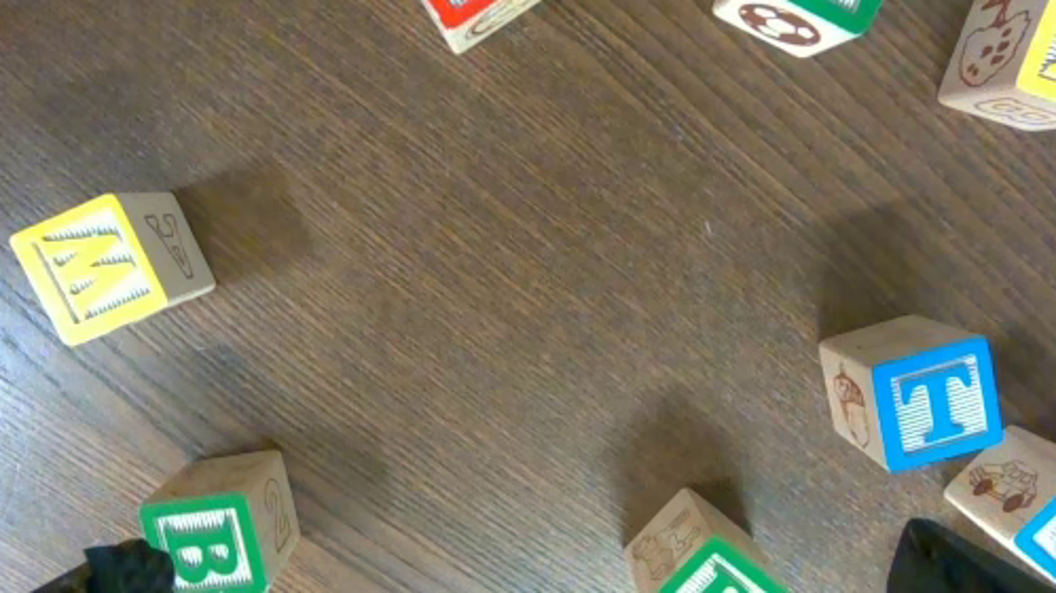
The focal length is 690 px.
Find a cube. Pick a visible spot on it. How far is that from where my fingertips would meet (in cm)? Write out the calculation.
Where the fingertips would meet: pixel (503, 575), depth ≈ 9.5 cm
Cube: pixel (113, 259), depth ≈ 16.8 cm
Forward = object depth − fingertip depth = 16.8 − 9.5 = 7.3 cm
Right of the fingertips ≈ -9.6 cm
Down from the fingertips ≈ -5.1 cm
Total distance = √(forward² + right² + down²) = √(7.3² + (-9.6)² + (-5.1)²) = 13.1 cm
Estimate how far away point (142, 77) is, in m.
0.188
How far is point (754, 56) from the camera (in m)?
0.188
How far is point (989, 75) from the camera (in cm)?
16.9
